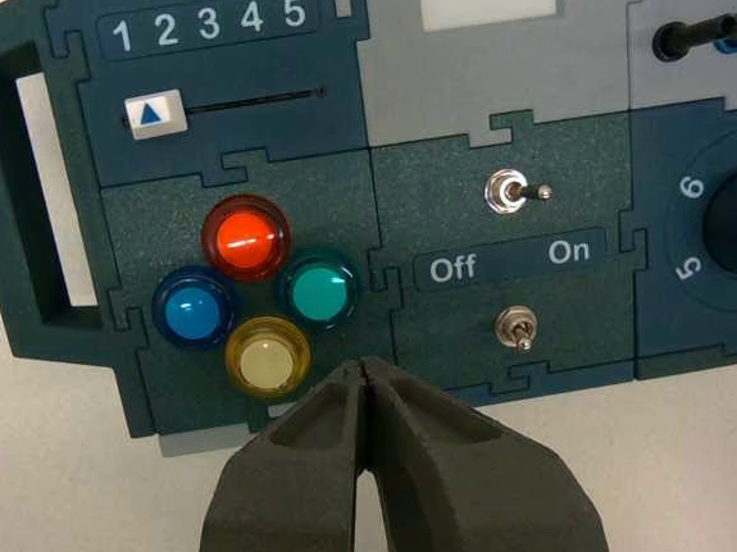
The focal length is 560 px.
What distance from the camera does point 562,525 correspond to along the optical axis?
0.234ft

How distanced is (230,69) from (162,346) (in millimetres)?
105

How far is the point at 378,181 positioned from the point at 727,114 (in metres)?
0.135

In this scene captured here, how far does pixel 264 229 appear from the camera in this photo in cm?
19.7

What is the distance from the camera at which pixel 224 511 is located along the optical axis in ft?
0.226

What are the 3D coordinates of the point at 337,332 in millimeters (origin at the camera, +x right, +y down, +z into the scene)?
(-12, 22, 215)

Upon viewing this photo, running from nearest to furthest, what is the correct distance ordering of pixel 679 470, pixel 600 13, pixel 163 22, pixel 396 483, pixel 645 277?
1. pixel 396 483
2. pixel 163 22
3. pixel 600 13
4. pixel 645 277
5. pixel 679 470

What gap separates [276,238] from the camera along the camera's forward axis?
7.82 inches

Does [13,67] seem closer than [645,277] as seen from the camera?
Yes

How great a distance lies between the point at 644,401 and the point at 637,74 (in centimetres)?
20.6

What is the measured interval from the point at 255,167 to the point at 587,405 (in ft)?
0.807

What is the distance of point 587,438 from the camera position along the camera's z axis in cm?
33.9

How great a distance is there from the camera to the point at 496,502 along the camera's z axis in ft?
0.239

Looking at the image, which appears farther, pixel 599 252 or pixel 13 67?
pixel 599 252

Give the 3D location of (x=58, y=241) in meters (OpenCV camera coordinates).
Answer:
(-0.161, -0.018, 0.276)

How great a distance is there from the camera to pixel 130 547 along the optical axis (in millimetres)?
316

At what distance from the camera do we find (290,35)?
7.57 inches

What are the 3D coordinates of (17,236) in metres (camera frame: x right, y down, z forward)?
(-0.127, -0.015, 0.192)

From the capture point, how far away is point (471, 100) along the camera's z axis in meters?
0.206

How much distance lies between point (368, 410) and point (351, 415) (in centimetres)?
1.9

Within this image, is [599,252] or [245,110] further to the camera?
[599,252]

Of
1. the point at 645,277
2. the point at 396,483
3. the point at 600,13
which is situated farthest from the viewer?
the point at 645,277

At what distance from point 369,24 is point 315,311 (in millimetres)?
103
